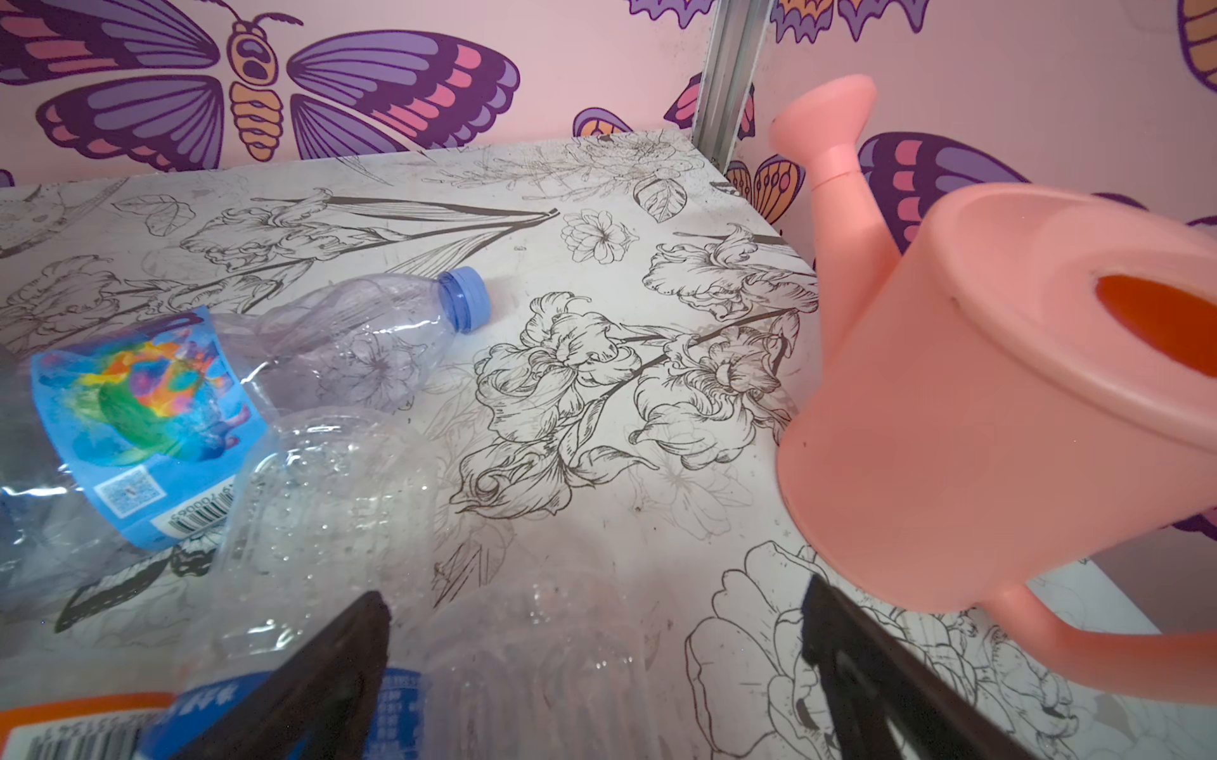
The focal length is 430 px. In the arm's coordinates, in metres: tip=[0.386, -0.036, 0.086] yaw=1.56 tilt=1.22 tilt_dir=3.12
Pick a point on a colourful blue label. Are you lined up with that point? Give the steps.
Colourful blue label: pixel (144, 422)
Going straight down, the gripper lands at: (593, 686)
Error right in the image: about -0.149 m
Error up in the image: about 0.054 m
Image right, in the arm's axes = (cos(yaw), sin(yaw)) = (cos(1.56), sin(1.56)) = (0.011, 1.000)
Image up, in the arm's axes = (-sin(yaw), cos(yaw)) = (-1.000, 0.011)
Move = error right * image right + error up * image up = -0.149 * (0.011, 1.000) + 0.054 * (-1.000, 0.011) = (-0.056, -0.148) m
Goal = tip + move = (0.386, -0.036) + (-0.056, -0.148) = (0.330, -0.184) m
Length of the move = sqrt((-0.056)^2 + (-0.148)^2) = 0.158 m
Lined up (within 0.02 m)? 0.158 >= 0.02, so no
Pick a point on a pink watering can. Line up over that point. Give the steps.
Pink watering can: pixel (987, 407)
Going straight down, the gripper lands at: (593, 686)
Error right in the image: about 0.097 m
Error up in the image: about 0.041 m
Image right, in the arm's axes = (cos(yaw), sin(yaw)) = (cos(1.56), sin(1.56)) = (0.011, 1.000)
Image up, in the arm's axes = (-sin(yaw), cos(yaw)) = (-1.000, 0.011)
Move = error right * image right + error up * image up = 0.097 * (0.011, 1.000) + 0.041 * (-1.000, 0.011) = (-0.040, 0.097) m
Goal = tip + move = (0.386, -0.036) + (-0.040, 0.097) = (0.346, 0.061) m
Length of the move = sqrt((-0.040)^2 + 0.097^2) = 0.105 m
Lined up already (within 0.02 m)? 0.105 >= 0.02, so no
